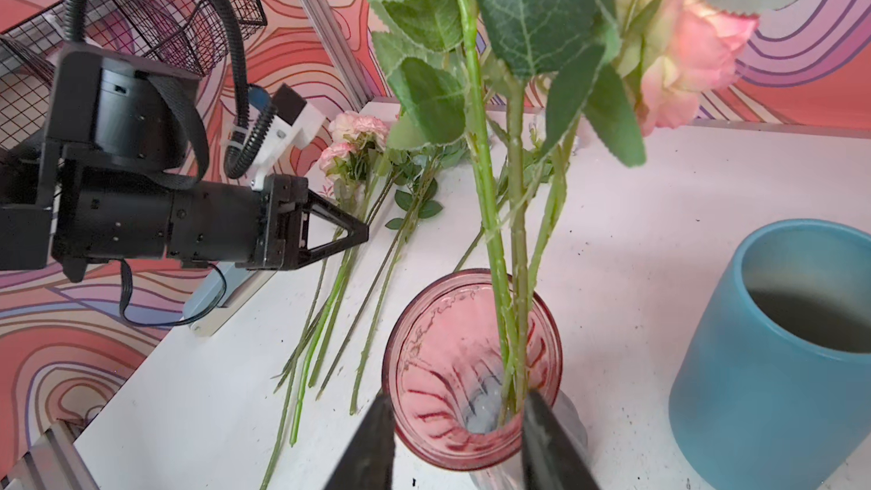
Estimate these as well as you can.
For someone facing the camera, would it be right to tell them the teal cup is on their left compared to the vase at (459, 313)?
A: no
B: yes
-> B: yes
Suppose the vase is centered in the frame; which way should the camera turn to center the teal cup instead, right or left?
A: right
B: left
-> A: right
